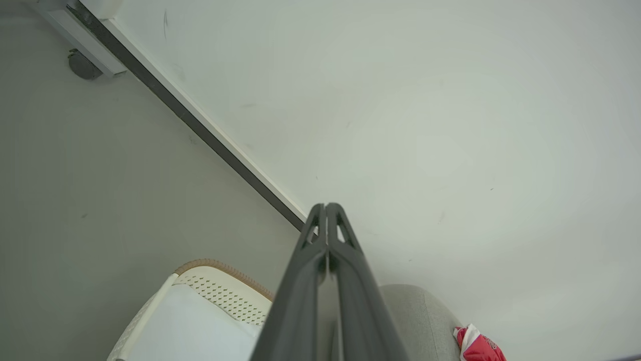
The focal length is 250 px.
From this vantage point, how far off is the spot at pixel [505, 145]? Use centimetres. Somewhere near 62.5 cm.
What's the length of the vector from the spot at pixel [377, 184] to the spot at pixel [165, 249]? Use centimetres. approx 56.7 cm
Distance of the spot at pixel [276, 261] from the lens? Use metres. 0.727 m.
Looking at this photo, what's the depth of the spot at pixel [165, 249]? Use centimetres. 49.7 cm, roughly.
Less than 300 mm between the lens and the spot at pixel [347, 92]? No.
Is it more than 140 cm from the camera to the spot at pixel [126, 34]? No.
